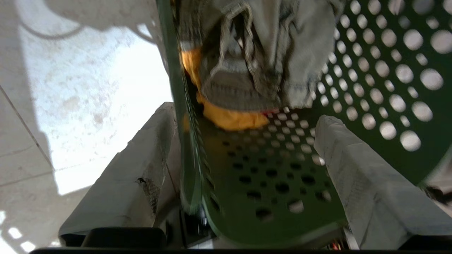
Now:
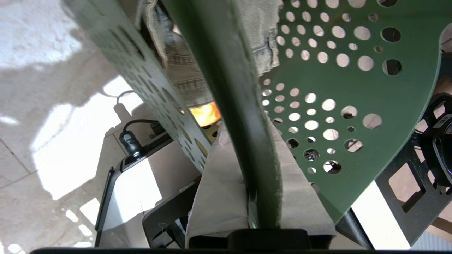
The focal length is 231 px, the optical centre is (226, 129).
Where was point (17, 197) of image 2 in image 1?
[34, 193]
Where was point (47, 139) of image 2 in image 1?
[82, 135]
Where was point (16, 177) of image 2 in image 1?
[38, 172]
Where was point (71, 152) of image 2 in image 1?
[106, 154]
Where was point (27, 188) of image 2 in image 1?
[47, 185]
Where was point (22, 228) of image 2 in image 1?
[33, 226]
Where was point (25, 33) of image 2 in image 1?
out of view
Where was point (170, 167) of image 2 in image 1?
hidden
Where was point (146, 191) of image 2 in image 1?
out of view
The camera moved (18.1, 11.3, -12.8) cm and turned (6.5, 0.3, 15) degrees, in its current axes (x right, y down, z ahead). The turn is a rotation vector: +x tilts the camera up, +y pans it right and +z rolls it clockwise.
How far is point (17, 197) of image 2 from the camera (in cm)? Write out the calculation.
Match in image 1: (34, 193)
Lens distortion: small
With the camera's turn undone = (34, 193) rotated by (-6.5, -0.3, -15) degrees = (50, 274)
Parallax in y = 274 - 197 = 77 px
Pixels from centre = 274 - 129 = 145 px
Depth = (focal length × move down - pixels from centre × move ahead) / parallax = (231 × 11.3 - 145 × (-12.8)) / 77 = (2610.3 - (-1856)) / 77 = 4466.3 / 77 = 58.0 cm
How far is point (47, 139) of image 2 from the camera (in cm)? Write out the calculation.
Match in image 1: (82, 135)
Lens distortion: small
With the camera's turn undone = (82, 135) rotated by (-6.5, -0.3, -15) degrees = (88, 199)
Parallax in y = 199 - 139 = 60 px
Pixels from centre = 199 - 129 = 70 px
Depth = (focal length × move down - pixels from centre × move ahead) / parallax = (231 × 11.3 - 70 × (-12.8)) / 60 = (2610.3 - (-896)) / 60 = 3506.3 / 60 = 58.4 cm
